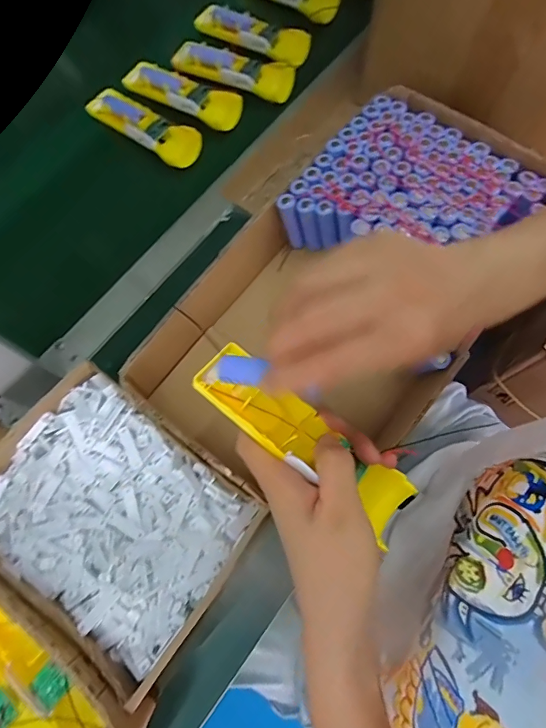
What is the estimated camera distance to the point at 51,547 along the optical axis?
34.7cm

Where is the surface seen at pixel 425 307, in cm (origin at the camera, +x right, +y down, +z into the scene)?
(7.3, -2.7, 20.4)

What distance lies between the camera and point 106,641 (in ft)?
1.058

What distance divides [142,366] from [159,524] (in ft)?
0.452

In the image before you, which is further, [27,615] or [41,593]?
[41,593]

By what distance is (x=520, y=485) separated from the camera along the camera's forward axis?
23.5 centimetres

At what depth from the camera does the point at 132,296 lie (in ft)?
1.586

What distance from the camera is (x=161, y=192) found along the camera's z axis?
0.603 meters

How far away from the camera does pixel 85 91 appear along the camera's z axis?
0.591 metres

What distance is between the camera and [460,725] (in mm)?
190

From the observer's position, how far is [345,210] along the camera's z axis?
0.413 m

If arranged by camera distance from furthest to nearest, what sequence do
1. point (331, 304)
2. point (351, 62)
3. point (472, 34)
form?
point (351, 62) → point (472, 34) → point (331, 304)

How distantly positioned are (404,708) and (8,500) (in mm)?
323

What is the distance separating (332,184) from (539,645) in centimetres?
38.7

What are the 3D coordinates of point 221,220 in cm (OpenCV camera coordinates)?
(-6.0, -16.8, 49.6)

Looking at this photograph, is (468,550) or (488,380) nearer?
(468,550)

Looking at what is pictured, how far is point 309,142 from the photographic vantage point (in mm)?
520

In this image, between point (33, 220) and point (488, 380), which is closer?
point (33, 220)

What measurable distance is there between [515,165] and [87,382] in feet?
1.505

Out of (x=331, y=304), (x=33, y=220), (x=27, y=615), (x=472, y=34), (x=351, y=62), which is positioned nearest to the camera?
(x=331, y=304)

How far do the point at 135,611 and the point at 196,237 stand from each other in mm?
382

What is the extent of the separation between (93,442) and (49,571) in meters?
0.105

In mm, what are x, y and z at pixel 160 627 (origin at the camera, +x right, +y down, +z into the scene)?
(-85, 201, 323)
